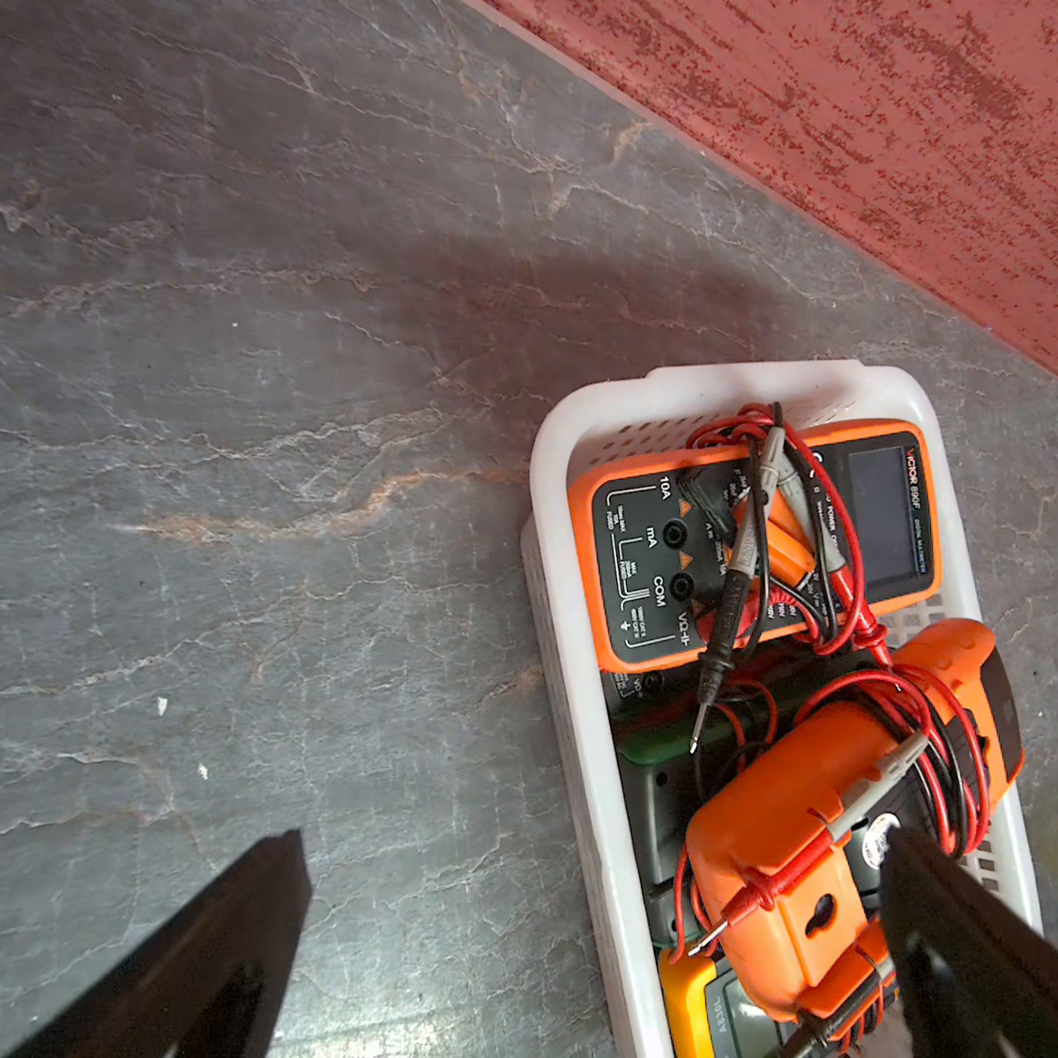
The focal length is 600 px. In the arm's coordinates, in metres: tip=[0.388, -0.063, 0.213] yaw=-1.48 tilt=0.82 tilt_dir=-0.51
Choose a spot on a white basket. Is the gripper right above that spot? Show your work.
White basket: at (614, 420)
Going straight down, the gripper lands at: (356, 721)
Offset right in the picture ≈ 0.069 m
Offset up in the picture ≈ 0.111 m
Picture right, in the arm's axes = (cos(yaw), sin(yaw)) = (cos(-1.48), sin(-1.48)) = (0.091, -0.996)
Picture up, in the arm's axes = (-sin(yaw), cos(yaw)) = (0.996, 0.091)
Move = offset right * picture right + offset up * picture up = 0.069 * (0.091, -0.996) + 0.111 * (0.996, 0.091) = (0.117, -0.059) m
Goal = tip + move = (0.388, -0.063) + (0.117, -0.059) = (0.505, -0.122) m
Distance to move = sqrt(0.117^2 + (-0.059)^2) = 0.131 m
Lined up (within 0.02 m)? 0.131 >= 0.02, so no
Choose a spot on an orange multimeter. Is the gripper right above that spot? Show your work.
Orange multimeter: at (650, 504)
Going straight down, the gripper lands at: (356, 721)
Offset right in the picture ≈ 0.080 m
Offset up in the picture ≈ 0.080 m
Picture right, in the arm's axes = (cos(yaw), sin(yaw)) = (cos(-1.48), sin(-1.48)) = (0.091, -0.996)
Picture up, in the arm's axes = (-sin(yaw), cos(yaw)) = (0.996, 0.091)
Move = offset right * picture right + offset up * picture up = 0.080 * (0.091, -0.996) + 0.080 * (0.996, 0.091) = (0.087, -0.072) m
Goal = tip + move = (0.388, -0.063) + (0.087, -0.072) = (0.475, -0.135) m
Distance to move = sqrt(0.087^2 + (-0.072)^2) = 0.113 m
Lined up (within 0.02 m)? 0.113 >= 0.02, so no
